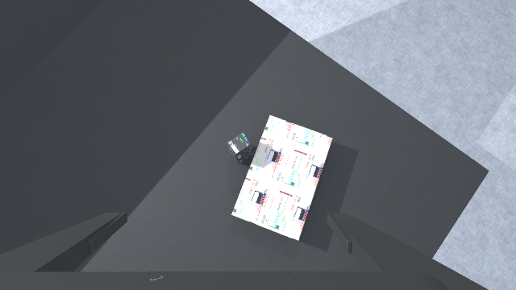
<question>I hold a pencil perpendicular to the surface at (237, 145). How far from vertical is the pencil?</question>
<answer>0 deg</answer>
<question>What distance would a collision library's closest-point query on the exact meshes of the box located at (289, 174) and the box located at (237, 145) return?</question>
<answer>0.007 meters</answer>
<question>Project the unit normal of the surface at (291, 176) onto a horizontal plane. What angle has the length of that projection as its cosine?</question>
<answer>90 deg</answer>
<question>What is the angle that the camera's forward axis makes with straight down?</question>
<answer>12 deg</answer>
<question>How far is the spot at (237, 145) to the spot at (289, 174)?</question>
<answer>0.098 meters</answer>
